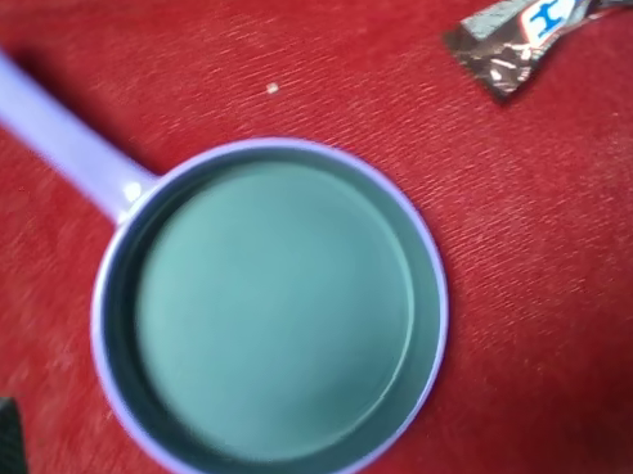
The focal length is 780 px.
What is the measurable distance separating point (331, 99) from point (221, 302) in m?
0.108

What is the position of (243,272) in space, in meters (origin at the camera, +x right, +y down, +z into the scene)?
(-0.033, 0.016, 0.356)

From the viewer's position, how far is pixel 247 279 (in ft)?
1.169

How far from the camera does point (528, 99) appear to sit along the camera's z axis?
38.0 cm

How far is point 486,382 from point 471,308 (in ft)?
0.117

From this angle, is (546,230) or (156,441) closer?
(156,441)

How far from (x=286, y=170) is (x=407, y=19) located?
93 mm

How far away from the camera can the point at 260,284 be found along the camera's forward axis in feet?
1.172

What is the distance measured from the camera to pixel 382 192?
1.113 feet

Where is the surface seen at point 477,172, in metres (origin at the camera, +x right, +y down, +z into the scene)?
(0.077, -0.031, 0.376)

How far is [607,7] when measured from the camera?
0.380m

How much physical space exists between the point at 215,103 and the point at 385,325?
12.9cm

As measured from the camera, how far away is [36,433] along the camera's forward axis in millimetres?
342

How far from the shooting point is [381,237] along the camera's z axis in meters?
0.366

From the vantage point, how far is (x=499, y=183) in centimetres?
37.7

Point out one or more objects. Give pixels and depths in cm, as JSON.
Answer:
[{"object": "bar", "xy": [573, 17], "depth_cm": 36.8}]

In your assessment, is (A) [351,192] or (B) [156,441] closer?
(B) [156,441]
